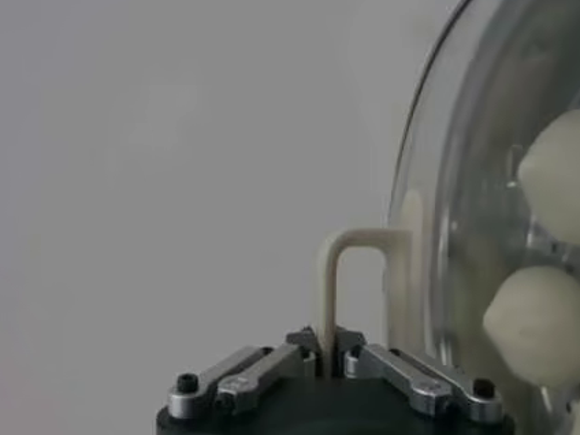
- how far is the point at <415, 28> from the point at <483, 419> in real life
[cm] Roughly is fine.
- 57 cm
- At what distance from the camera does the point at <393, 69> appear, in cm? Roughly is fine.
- 59 cm
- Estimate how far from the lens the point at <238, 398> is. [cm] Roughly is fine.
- 15 cm
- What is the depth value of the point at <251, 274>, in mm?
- 549 mm
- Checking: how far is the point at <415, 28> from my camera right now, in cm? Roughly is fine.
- 60 cm
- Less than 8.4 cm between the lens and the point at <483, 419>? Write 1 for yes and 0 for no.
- 0
